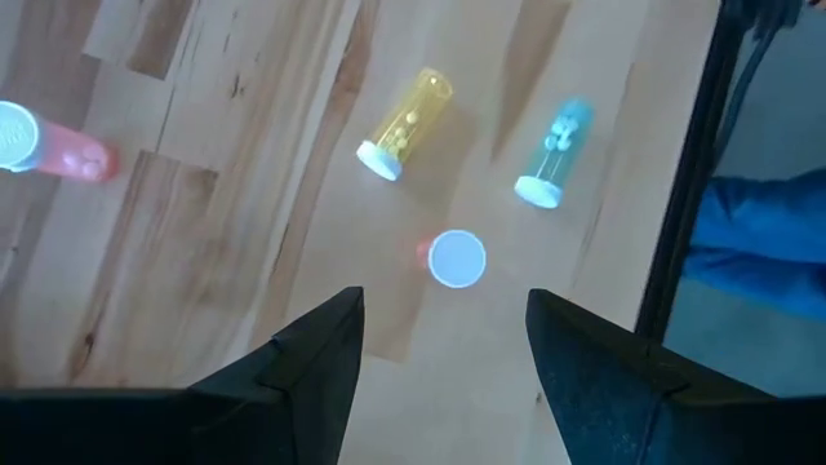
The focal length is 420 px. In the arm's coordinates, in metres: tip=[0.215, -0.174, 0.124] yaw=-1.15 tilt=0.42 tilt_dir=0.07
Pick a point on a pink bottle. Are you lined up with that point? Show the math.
Pink bottle: at (44, 147)
Spot straight below the gripper: (397, 278)
Error right in the image ≈ -0.157 m
Error up in the image ≈ 0.060 m
Image right, in the arm's axes = (cos(yaw), sin(yaw)) = (cos(-1.15), sin(-1.15)) = (0.408, -0.913)
Image up, in the arm's axes = (-sin(yaw), cos(yaw)) = (0.913, 0.408)
Move = error right × image right + error up × image up = -0.157 × (0.408, -0.913) + 0.060 × (0.913, 0.408) = (-0.009, 0.168) m
Target = tip + move = (0.215, -0.174) + (-0.009, 0.168) = (0.206, -0.006) m
Distance to move = √((-0.009)² + 0.168²) = 0.168 m
Lined up (within 0.02 m)? 0.168 ≥ 0.02, so no
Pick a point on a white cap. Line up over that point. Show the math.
White cap: at (457, 256)
Spot straight below the gripper: (397, 278)
Error right in the image ≈ 0.020 m
Error up in the image ≈ 0.013 m
Image right, in the arm's axes = (cos(yaw), sin(yaw)) = (cos(-1.15), sin(-1.15)) = (0.408, -0.913)
Image up, in the arm's axes = (-sin(yaw), cos(yaw)) = (0.913, 0.408)
Move = error right × image right + error up × image up = 0.020 × (0.408, -0.913) + 0.013 × (0.913, 0.408) = (0.020, -0.013) m
Target = tip + move = (0.215, -0.174) + (0.020, -0.013) = (0.235, -0.187) m
Distance to move = √(0.020² + (-0.013)²) = 0.024 m
Lined up before moving (within 0.02 m)? 0.024 ≥ 0.02, so no
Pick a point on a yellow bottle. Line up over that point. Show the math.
Yellow bottle: at (385, 150)
Spot straight below the gripper: (397, 278)
Error right in the image ≈ -0.010 m
Error up in the image ≈ 0.070 m
Image right, in the arm's axes = (cos(yaw), sin(yaw)) = (cos(-1.15), sin(-1.15)) = (0.408, -0.913)
Image up, in the arm's axes = (-sin(yaw), cos(yaw)) = (0.913, 0.408)
Move = error right × image right + error up × image up = -0.010 × (0.408, -0.913) + 0.070 × (0.913, 0.408) = (0.060, 0.038) m
Target = tip + move = (0.215, -0.174) + (0.060, 0.038) = (0.275, -0.136) m
Distance to move = √(0.060² + 0.038²) = 0.071 m
Lined up before moving (within 0.02 m)? 0.071 ≥ 0.02, so no
